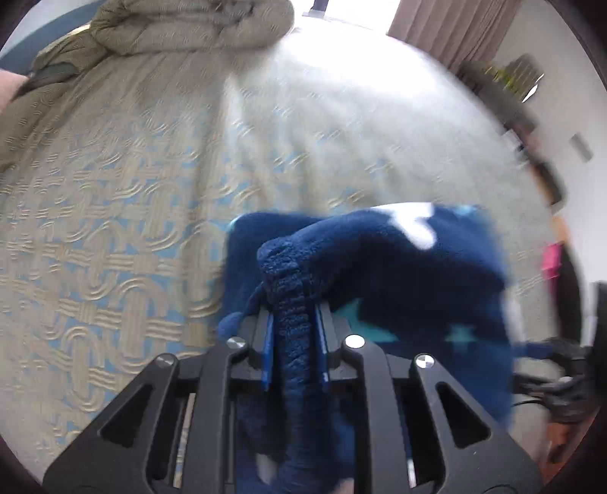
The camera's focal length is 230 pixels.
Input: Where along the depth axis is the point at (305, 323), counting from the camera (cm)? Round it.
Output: 10
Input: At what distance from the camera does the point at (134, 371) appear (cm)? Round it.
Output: 14
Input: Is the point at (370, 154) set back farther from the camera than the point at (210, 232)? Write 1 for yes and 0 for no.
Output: 1
